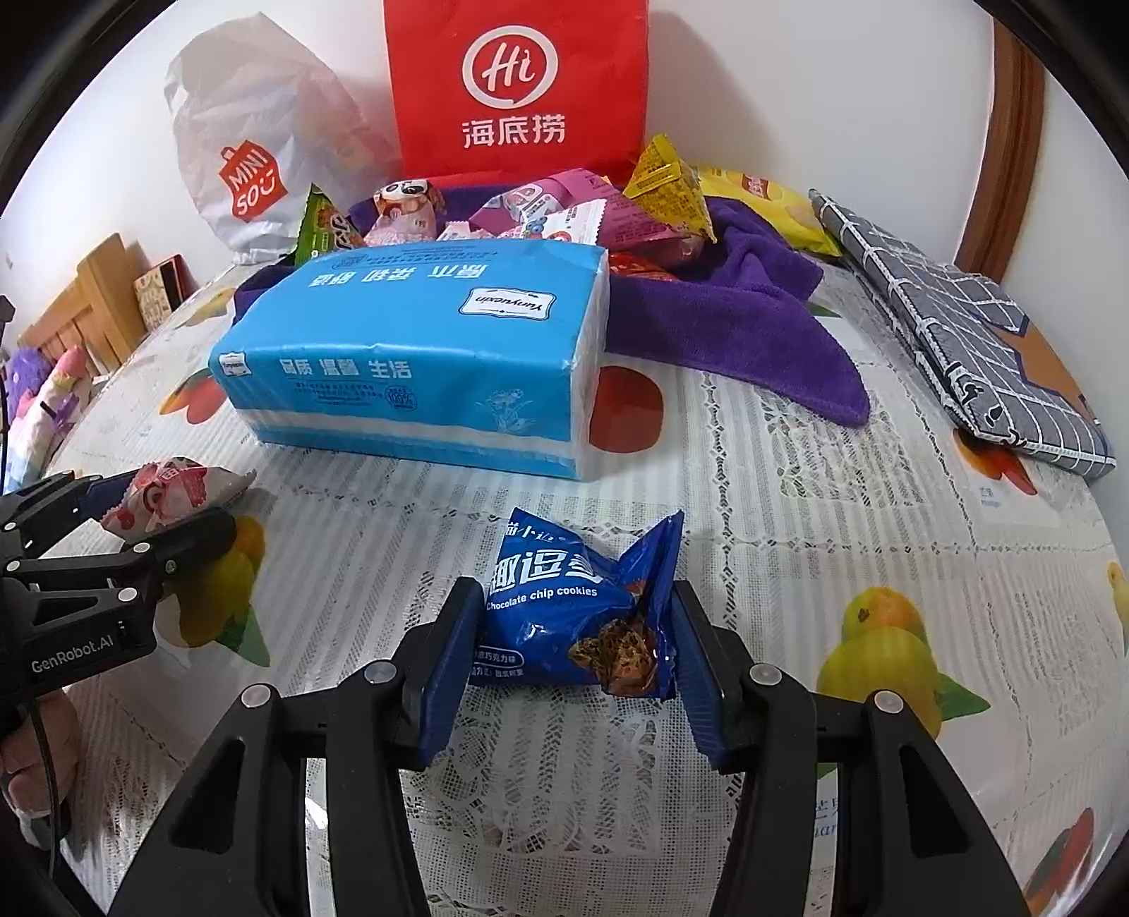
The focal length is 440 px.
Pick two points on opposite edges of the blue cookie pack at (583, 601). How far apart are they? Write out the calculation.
Real size: about 4.6 cm
Endpoints: (487, 596), (669, 606)
Size in the image = sqrt((669 - 487)^2 + (606 - 596)^2) = 182 px
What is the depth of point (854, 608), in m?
0.118
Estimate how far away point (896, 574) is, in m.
0.124
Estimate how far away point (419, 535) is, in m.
0.139
